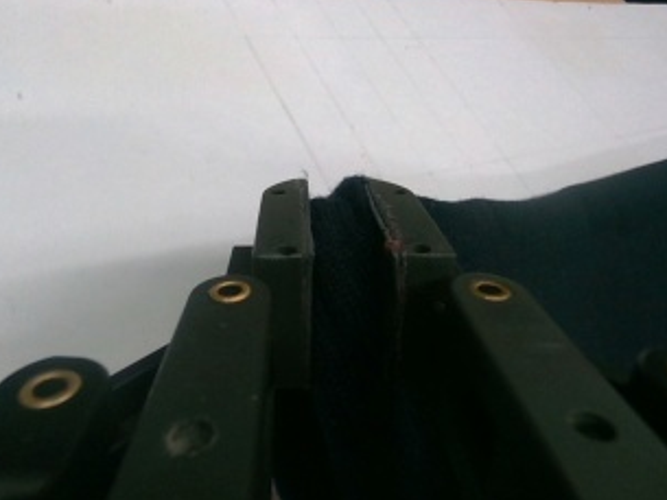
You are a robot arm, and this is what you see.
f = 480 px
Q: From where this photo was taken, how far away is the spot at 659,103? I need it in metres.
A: 0.401 metres
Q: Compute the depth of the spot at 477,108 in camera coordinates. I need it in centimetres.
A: 29.3 centimetres
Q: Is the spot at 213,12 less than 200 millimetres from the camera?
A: no
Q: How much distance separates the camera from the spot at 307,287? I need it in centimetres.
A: 8.3 centimetres
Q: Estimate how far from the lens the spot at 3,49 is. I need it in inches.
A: 7.3 inches
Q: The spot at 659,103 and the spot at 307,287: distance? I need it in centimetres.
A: 43.6 centimetres
